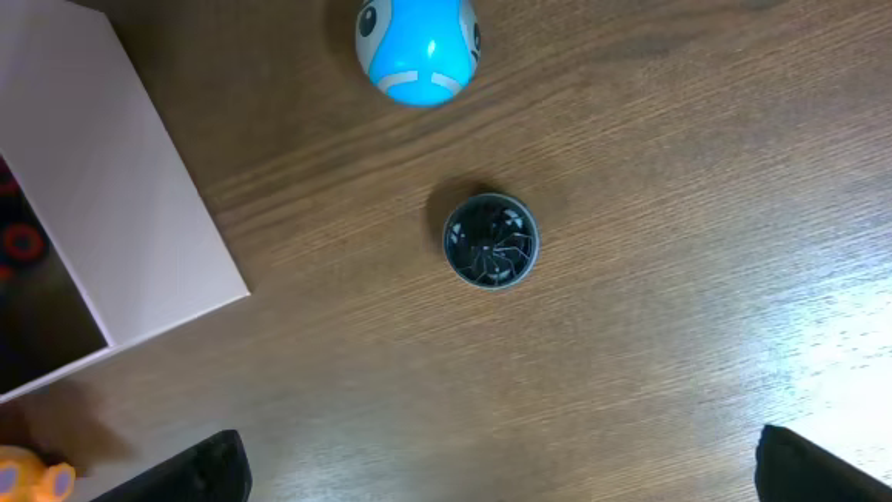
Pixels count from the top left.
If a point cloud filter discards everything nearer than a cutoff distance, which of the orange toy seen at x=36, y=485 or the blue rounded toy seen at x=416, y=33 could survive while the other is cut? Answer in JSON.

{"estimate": "the orange toy"}

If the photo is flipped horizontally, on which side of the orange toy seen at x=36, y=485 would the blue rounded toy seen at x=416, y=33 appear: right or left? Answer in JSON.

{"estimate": "left"}

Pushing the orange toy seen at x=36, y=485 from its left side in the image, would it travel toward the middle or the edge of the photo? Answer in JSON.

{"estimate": "the middle"}

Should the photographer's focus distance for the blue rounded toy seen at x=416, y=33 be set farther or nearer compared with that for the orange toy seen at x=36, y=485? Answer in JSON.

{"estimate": "nearer"}

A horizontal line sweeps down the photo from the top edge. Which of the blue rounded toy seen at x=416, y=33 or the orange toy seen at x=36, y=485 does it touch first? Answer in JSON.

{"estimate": "the blue rounded toy"}

